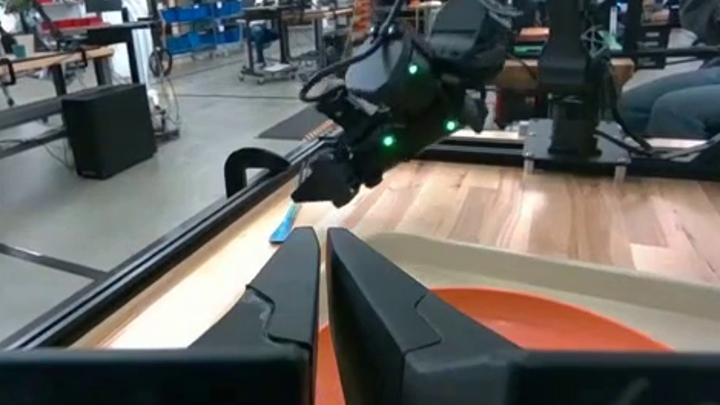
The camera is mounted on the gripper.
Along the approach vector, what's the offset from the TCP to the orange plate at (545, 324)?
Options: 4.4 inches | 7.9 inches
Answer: 7.9 inches
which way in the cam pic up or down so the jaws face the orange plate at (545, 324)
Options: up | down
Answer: down
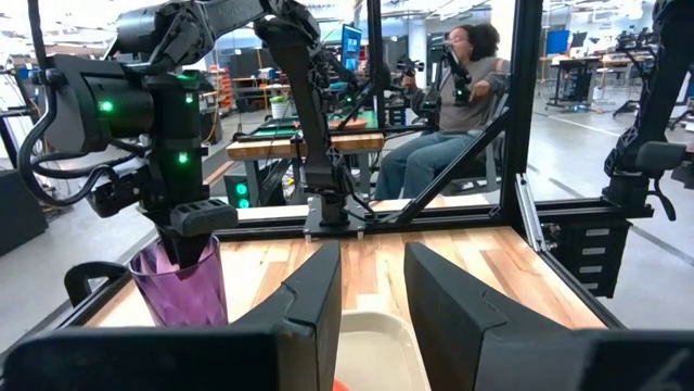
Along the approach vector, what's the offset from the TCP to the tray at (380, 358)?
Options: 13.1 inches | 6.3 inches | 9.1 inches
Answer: 9.1 inches
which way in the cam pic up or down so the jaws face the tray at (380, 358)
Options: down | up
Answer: down
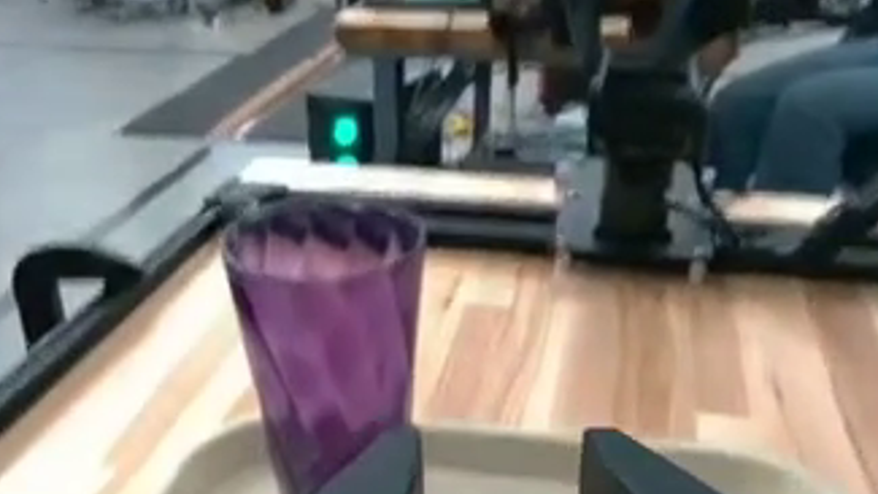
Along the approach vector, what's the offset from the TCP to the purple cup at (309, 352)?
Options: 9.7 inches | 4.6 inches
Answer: 9.7 inches
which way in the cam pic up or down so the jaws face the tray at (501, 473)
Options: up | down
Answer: down
